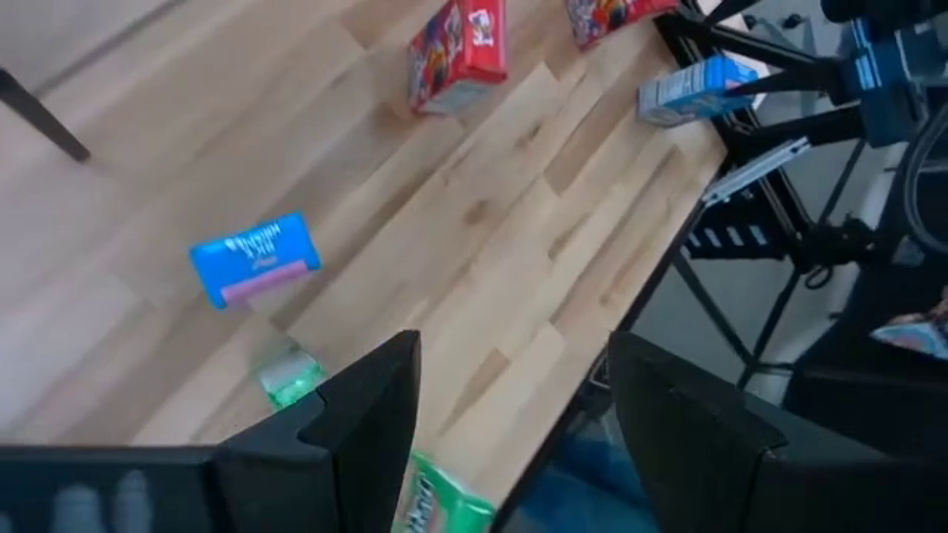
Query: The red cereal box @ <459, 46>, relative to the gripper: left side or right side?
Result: Left
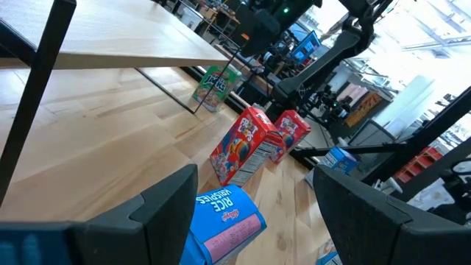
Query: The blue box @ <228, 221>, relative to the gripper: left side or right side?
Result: Left
